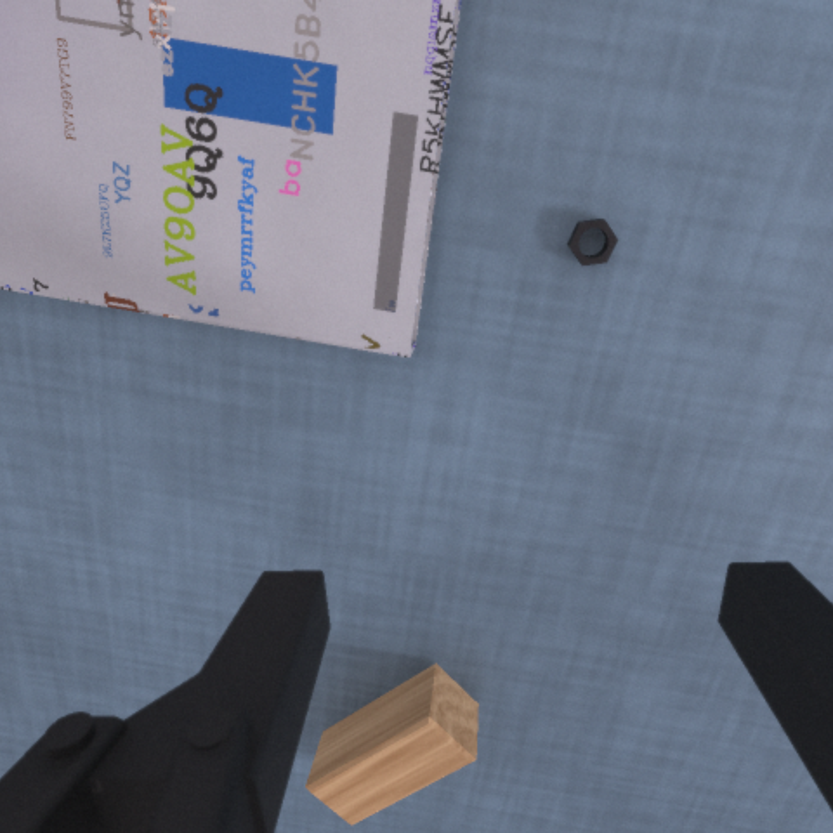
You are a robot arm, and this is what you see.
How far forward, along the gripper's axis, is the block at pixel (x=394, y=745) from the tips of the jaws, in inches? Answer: Close to 1.9 inches.
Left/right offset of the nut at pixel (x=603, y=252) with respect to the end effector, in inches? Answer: I'd say 0.9 inches to the right.
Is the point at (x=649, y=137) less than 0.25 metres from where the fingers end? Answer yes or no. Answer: yes
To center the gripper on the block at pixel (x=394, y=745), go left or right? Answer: My answer: left.
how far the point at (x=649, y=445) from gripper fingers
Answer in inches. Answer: Looks like 3.1 inches.
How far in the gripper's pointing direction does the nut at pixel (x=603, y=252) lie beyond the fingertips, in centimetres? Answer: Around 6.5 centimetres forward.
